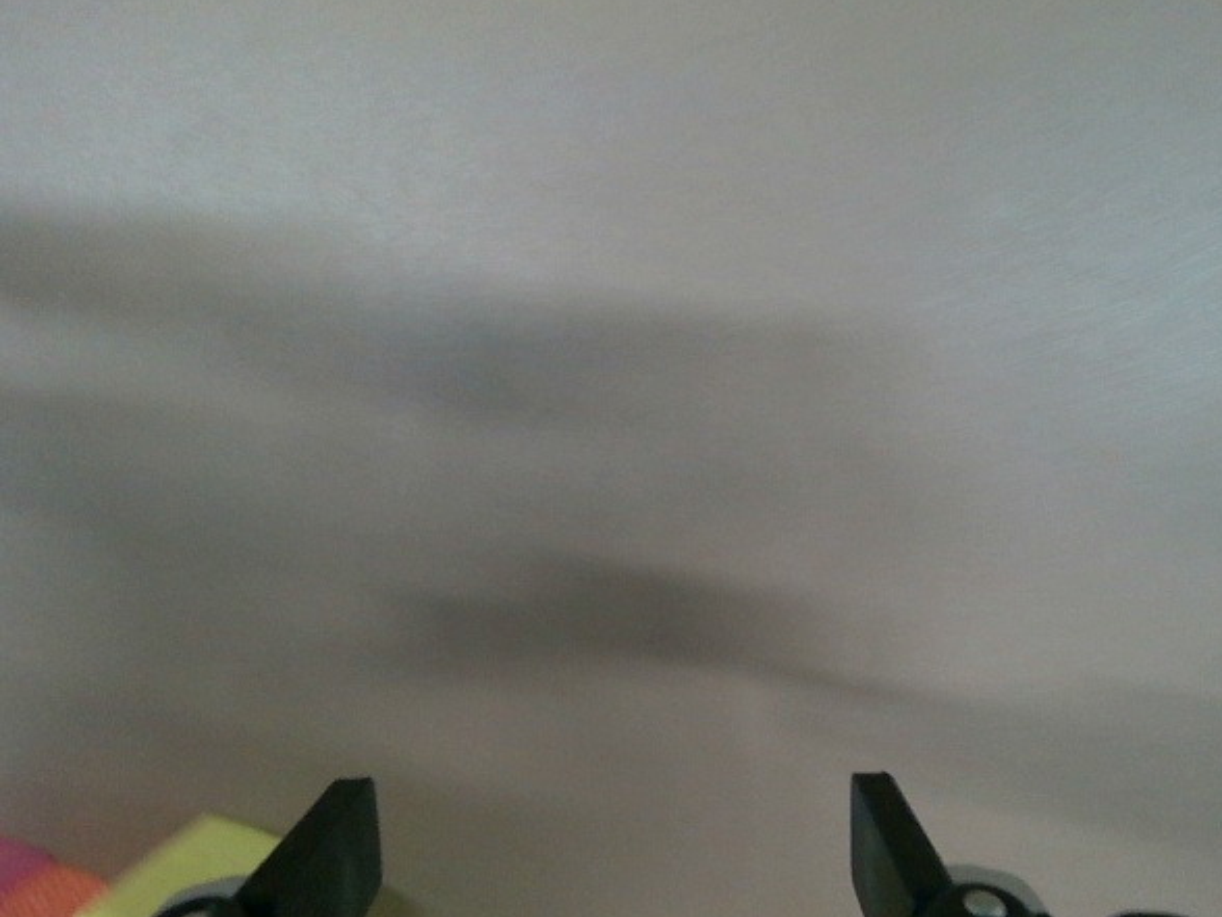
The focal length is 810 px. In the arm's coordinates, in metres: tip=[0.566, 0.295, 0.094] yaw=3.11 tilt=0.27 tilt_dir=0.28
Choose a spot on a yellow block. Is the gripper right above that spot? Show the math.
Yellow block: pixel (210, 851)
Where the gripper would land: (709, 625)
Offset right in the picture ≈ -0.190 m
Offset up in the picture ≈ -0.102 m
Picture right, in the arm's axes = (cos(yaw), sin(yaw)) = (cos(3.11), sin(3.11)) = (-1.000, 0.032)
Picture up, in the arm's axes = (-sin(yaw), cos(yaw)) = (-0.032, -1.000)
Move = offset right × picture right + offset up × picture up = -0.190 × (-1.000, 0.032) + (-0.102) × (-0.032, -1.000) = (0.193, 0.096) m
Target = tip + move = (0.566, 0.295) + (0.193, 0.096) = (0.759, 0.391) m
Length of the move = √(0.193² + 0.096²) = 0.216 m
Lined up (within 0.02 m)? 0.216 ≥ 0.02, so no
